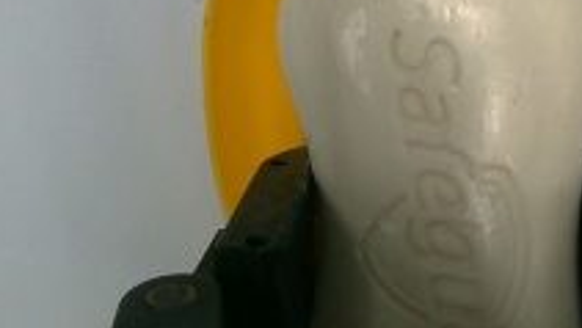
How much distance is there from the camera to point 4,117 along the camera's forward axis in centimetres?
18.9

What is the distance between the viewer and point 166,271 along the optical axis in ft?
0.62

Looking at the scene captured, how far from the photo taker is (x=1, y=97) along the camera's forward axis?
189mm

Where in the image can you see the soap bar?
(456, 183)

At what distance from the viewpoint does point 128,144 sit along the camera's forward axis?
18.6cm

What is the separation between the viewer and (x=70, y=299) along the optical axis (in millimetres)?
192

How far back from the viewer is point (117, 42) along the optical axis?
0.601 feet

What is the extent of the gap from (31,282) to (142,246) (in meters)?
0.03

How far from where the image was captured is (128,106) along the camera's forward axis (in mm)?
185

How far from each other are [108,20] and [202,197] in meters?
0.06

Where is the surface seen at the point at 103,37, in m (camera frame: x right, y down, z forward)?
(-0.053, -0.037, 0.184)

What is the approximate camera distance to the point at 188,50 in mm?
181

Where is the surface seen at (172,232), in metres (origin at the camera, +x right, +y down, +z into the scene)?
(-0.034, 0.020, 0.187)
